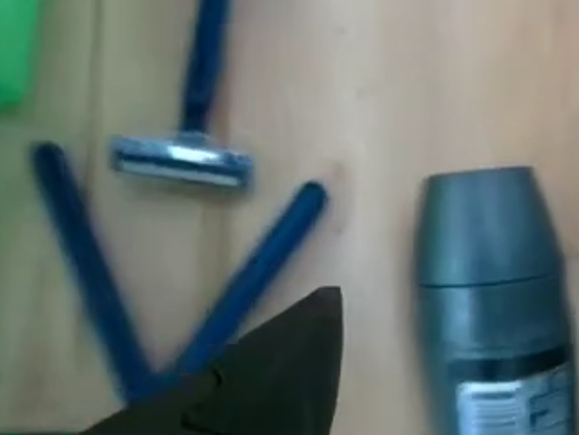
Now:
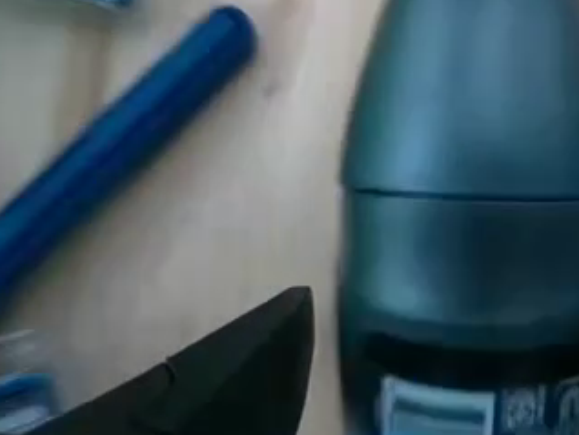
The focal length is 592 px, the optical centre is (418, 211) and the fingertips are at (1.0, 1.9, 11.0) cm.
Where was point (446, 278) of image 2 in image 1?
[485, 325]
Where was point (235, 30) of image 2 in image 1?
[319, 195]
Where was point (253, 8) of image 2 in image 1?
[322, 178]
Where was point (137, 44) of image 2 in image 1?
[248, 209]
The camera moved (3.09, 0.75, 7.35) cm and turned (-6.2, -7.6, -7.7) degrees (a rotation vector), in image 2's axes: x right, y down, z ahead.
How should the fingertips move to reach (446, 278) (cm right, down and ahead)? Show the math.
In image 1: (485, 325)
Lens distortion: small
Without the rotation = (485, 325) rotated by (6.2, 7.6, 7.7) degrees = (552, 275)
Disparity in x = 552 − 446 = 106 px
Pixels from centre = 552 − 418 = 134 px
Depth = (focal length × move right − pixels from centre × move ahead) / disparity = (592 × 3.09 − 134 × 7.35) / 106 = (1829.28 − 984.9) / 106 = 844.38 / 106 = 8.0 cm
Right of the camera = (x − centre x) × depth / focal length = (446 − 418) × 8.0 / 592 = 0.4 cm
Down from the camera = (y − centre y) × depth / focal length = (278 − 211) × 8.0 / 592 = 0.9 cm
Offset = (right, down, depth) − fingertips = (0.4, 0.9, 8.0) − (1.0, 1.9, 11.0) = (-0.6, -1.0, -3.0) cm
Between the fingers? no
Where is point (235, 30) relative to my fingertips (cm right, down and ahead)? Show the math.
In image 1: (319, 195)
Lens distortion: small
Without the rotation = (319, 195) rotated by (6.2, 7.6, 7.7) degrees = (405, 123)
Disparity in x = 405 − 235 = 170 px
Pixels from centre = 405 − 418 = -13 px
Depth = (focal length × move right − pixels from centre × move ahead) / disparity = (592 × 3.09 − (-13) × 7.35) / 170 = (1829.28 − (-95.55)) / 170 = 1924.83 / 170 = 11.3 cm
Right of the camera = (x − centre x) × depth / focal length = (235 − 418) × 11.3 / 592 = -3.5 cm
Down from the camera = (y − centre y) × depth / focal length = (30 − 211) × 11.3 / 592 = -3.5 cm
Offset = (right, down, depth) − fingertips = (-3.5, -3.5, 11.3) − (1.0, 1.9, 11.0) = (-4.5, -5.4, 0.3) cm
Between the fingers? no
